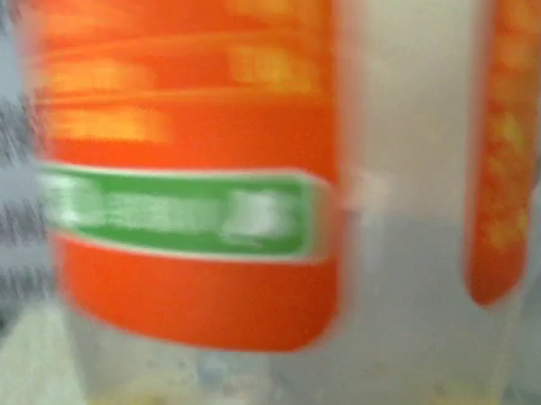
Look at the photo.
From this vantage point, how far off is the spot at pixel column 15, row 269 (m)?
around 0.775 metres
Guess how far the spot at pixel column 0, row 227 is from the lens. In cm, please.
around 69.4 centimetres
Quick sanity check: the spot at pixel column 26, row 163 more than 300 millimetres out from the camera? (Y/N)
Y
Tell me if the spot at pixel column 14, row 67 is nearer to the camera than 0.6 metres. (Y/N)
Y
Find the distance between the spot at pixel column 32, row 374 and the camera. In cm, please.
around 74.8 centimetres
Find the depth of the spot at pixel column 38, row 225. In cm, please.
around 66.6 centimetres
